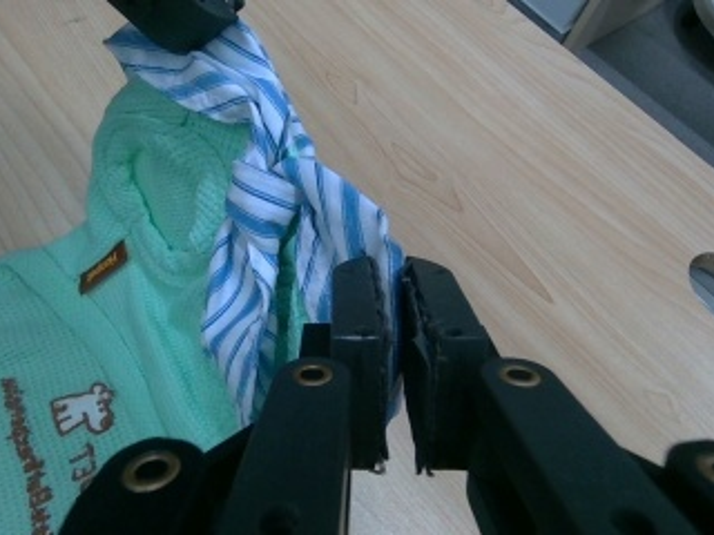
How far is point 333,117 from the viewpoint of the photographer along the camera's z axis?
11.94 inches

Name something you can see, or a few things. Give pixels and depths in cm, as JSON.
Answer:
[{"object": "striped cloth", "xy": [266, 190], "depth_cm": 10.2}, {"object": "green garment", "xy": [43, 335], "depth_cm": 20.6}]

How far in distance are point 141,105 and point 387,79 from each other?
0.717 feet

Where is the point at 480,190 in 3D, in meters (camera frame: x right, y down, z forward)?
(0.075, -0.047, 0.296)

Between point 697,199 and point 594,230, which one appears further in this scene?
point 697,199

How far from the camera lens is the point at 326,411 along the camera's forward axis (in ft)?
0.20

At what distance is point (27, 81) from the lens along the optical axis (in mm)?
277

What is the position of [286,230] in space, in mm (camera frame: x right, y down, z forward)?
(-16, -8, 109)

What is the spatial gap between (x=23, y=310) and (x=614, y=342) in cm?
29.1

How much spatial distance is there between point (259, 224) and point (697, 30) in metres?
1.84

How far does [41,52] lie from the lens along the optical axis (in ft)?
0.95

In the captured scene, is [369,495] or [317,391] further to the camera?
[369,495]

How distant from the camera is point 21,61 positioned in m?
0.28

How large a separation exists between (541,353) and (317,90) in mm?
208

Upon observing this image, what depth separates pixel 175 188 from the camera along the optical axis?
0.528 ft

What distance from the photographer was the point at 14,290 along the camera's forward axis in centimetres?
21.6

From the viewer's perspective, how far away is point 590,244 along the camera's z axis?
29.0 centimetres
